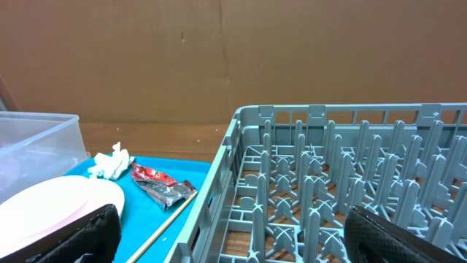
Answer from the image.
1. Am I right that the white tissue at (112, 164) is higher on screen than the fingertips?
Yes.
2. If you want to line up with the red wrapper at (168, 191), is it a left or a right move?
Left.
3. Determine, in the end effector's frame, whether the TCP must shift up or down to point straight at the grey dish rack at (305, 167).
You'd move down.
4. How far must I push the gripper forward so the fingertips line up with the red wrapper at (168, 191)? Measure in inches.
Looks like 8.9 in.
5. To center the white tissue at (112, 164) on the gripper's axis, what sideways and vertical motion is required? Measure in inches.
Move the gripper 9.0 in to the left and 6.9 in down.
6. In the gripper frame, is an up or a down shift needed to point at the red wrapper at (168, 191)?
In the gripper's own frame, the vertical direction toward the red wrapper at (168, 191) is down.
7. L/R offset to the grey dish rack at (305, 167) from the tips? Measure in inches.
My estimate is 3.8 in to the right.
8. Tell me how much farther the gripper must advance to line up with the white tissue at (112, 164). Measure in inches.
The white tissue at (112, 164) is 12.1 in ahead.
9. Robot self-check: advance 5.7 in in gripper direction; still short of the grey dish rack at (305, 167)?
Yes.
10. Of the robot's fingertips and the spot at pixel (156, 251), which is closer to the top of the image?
The robot's fingertips are nearer the top of the image than the spot at pixel (156, 251).
